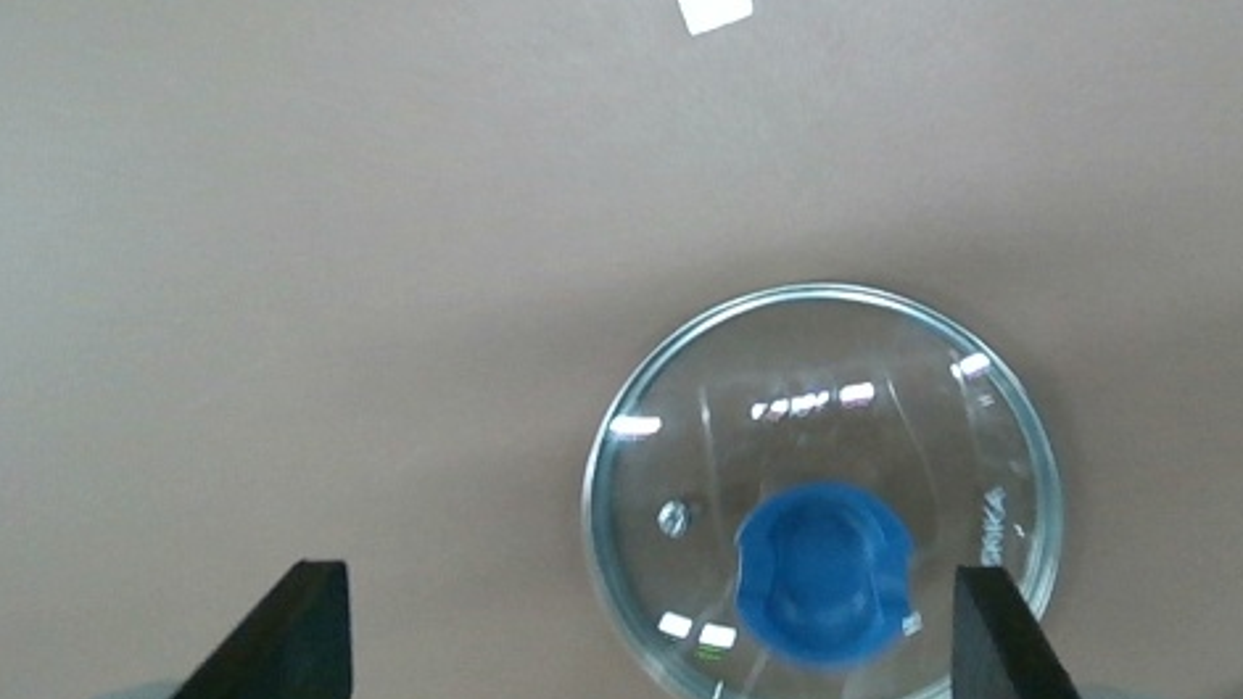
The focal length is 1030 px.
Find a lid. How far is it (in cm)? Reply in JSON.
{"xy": [822, 449], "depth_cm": 37.1}
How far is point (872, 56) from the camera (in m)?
0.360
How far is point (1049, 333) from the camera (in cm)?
36.4
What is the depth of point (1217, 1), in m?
0.352
